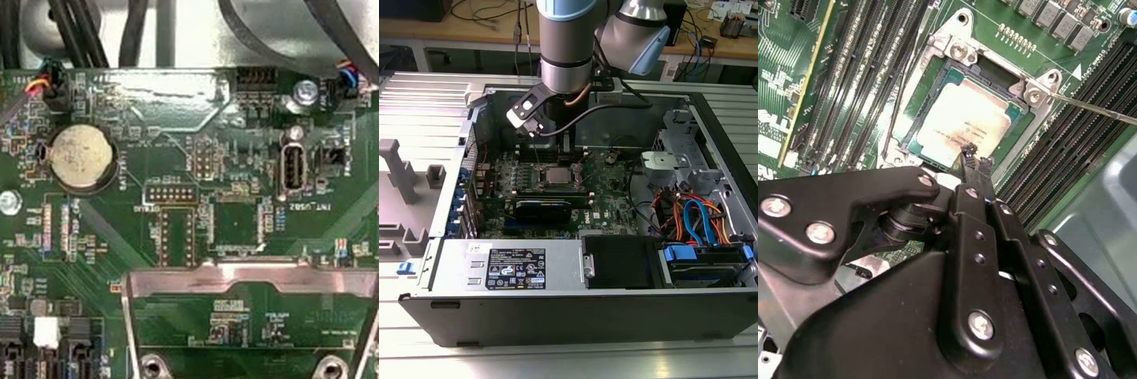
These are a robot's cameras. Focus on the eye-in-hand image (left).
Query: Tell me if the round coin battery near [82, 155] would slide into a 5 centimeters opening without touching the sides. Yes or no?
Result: yes
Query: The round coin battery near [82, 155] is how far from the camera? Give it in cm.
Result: 19.5 centimeters
